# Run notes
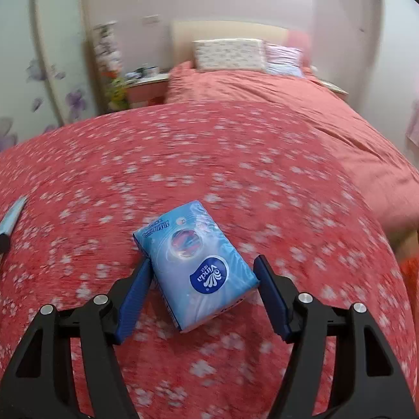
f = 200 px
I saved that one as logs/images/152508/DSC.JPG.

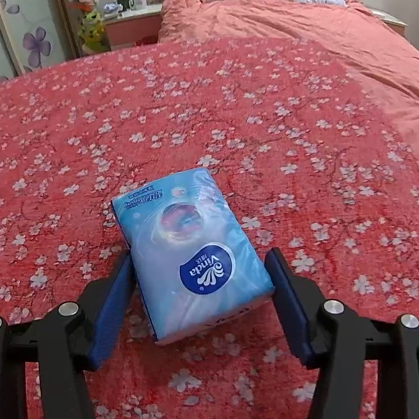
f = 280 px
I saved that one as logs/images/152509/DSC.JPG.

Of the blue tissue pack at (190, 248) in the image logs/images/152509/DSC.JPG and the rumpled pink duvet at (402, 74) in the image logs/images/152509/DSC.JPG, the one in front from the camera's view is the blue tissue pack.
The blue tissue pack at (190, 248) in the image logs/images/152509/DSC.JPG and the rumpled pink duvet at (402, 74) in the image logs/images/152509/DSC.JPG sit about 113.6 cm from each other.
